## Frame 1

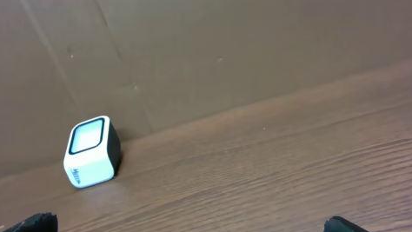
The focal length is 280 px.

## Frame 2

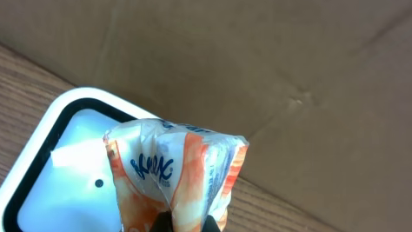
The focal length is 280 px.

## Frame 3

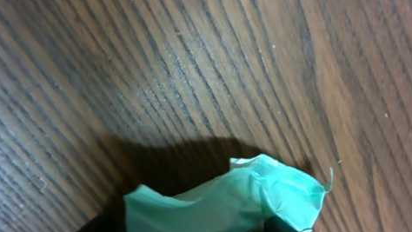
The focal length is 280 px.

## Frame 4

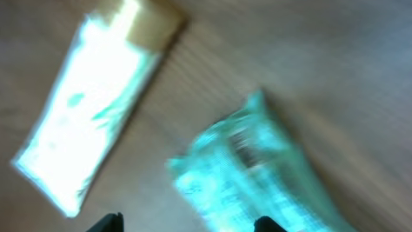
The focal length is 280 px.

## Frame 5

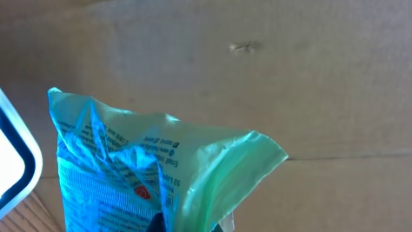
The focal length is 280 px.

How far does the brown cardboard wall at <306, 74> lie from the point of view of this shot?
0.200 meters, roughly.

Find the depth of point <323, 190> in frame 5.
Around 0.251 meters.

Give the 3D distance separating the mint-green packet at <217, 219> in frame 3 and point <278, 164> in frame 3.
Roughly 0.035 meters in a straight line.

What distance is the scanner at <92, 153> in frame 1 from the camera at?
That's 0.507 meters.

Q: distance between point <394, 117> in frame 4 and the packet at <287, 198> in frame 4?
I get 0.072 meters.

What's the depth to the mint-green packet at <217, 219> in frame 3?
0.085 meters, roughly.

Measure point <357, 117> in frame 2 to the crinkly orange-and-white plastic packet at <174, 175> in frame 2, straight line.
About 0.172 meters apart.

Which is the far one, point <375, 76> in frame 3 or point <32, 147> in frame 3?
That would be point <375, 76> in frame 3.

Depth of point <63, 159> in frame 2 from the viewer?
0.147 meters from the camera.

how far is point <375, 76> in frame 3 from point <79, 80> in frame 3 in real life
Around 0.110 meters, point to point.

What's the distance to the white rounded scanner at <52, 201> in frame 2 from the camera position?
0.141 meters, roughly.

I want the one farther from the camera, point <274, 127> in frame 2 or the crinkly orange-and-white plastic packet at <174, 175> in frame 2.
Point <274, 127> in frame 2 is deeper.

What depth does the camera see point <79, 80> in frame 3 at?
Estimated at 0.082 meters.

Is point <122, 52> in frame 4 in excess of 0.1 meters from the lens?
yes

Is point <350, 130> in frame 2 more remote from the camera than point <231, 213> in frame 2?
no

